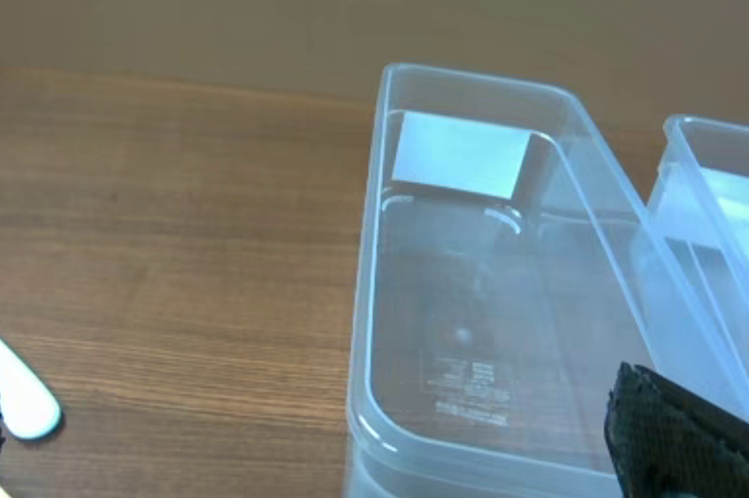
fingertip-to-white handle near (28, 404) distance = 9.2 inches
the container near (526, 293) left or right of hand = Right
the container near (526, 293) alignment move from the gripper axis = 5.3 inches to the right, 6.7 inches down
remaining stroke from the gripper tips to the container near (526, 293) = 9.8 inches
